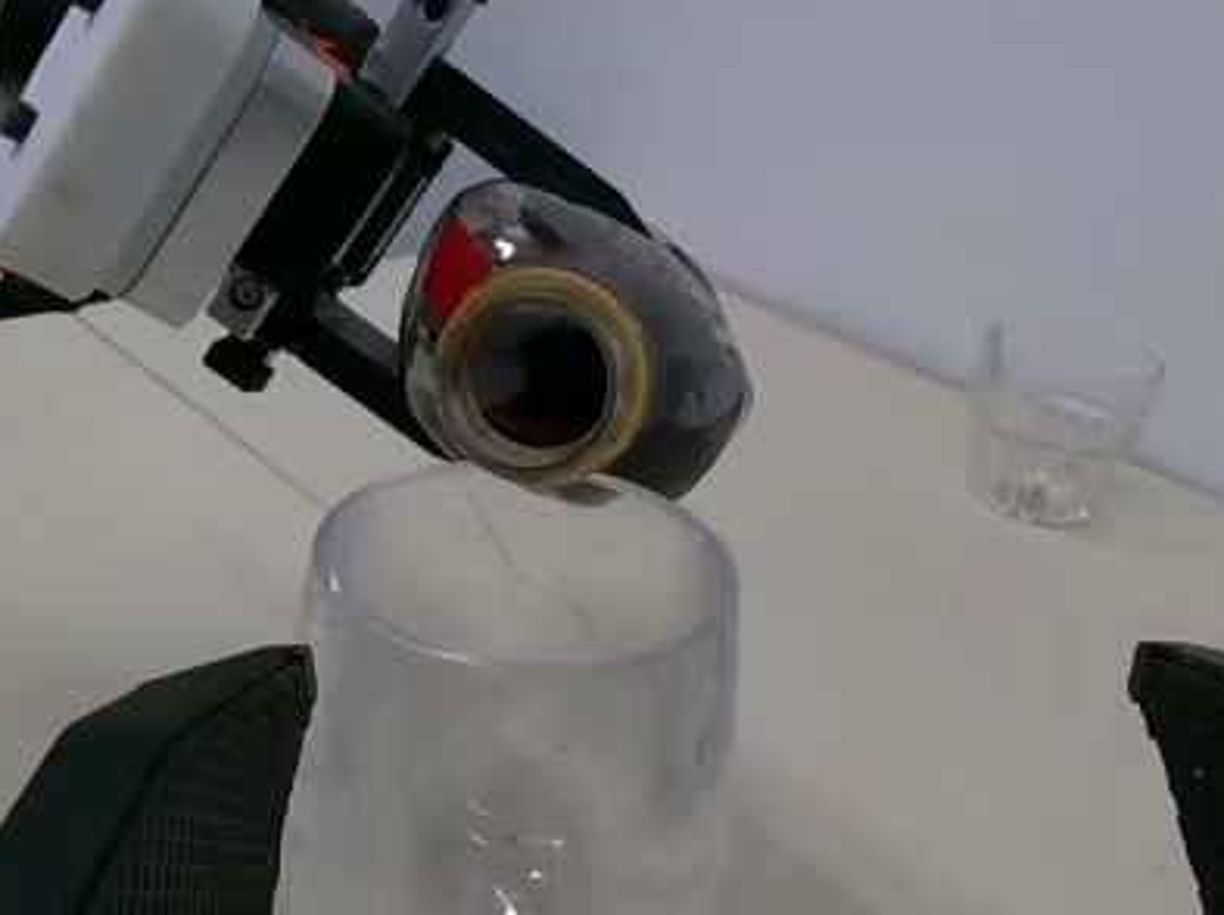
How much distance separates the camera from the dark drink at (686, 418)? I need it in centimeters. 17.7
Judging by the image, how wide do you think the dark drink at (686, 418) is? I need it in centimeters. 5.3
